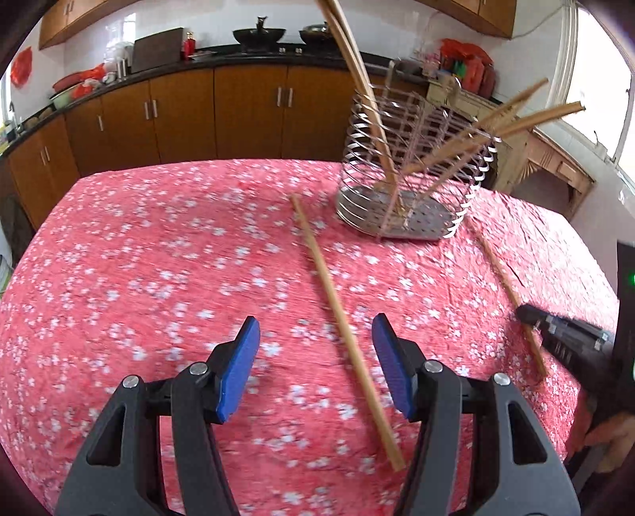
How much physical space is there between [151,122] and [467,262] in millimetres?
1515

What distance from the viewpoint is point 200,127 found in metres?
1.08

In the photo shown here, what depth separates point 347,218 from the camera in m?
0.23

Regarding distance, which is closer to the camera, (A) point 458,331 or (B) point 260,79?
(A) point 458,331

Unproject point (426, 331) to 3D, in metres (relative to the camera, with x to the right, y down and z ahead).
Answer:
(0.083, 0.056, 0.167)

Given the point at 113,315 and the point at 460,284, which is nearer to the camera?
the point at 113,315

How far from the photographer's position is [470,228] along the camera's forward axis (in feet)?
0.90

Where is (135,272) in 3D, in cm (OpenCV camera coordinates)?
(-15.5, 1.2, 16.8)

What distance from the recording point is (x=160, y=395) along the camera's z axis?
6.1 cm

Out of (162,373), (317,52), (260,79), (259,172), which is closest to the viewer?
(162,373)

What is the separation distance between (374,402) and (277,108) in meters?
1.31

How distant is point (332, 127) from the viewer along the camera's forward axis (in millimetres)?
1210

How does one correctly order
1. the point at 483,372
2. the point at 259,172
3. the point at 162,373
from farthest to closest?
the point at 259,172
the point at 483,372
the point at 162,373

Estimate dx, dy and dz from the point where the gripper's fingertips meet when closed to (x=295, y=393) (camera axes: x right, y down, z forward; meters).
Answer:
(-0.012, 0.045, -0.001)

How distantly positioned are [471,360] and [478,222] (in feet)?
0.72

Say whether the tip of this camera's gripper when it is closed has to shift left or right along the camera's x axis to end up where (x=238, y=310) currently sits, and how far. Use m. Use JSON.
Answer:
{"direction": "left", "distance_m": 0.054}

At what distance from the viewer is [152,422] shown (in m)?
0.05

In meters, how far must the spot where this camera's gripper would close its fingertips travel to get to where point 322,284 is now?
0.06

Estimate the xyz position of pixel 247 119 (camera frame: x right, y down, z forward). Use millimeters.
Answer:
(-365, -729, 1105)

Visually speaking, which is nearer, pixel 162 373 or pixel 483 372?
pixel 162 373

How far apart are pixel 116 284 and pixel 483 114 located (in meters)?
1.13

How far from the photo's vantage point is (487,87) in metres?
1.12

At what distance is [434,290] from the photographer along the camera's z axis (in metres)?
0.20

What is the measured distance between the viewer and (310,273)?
7.59 inches

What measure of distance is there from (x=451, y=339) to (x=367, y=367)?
0.08m

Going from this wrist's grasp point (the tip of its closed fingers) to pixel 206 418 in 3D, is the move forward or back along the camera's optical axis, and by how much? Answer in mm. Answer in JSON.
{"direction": "back", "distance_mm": 76}

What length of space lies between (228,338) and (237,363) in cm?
7.1
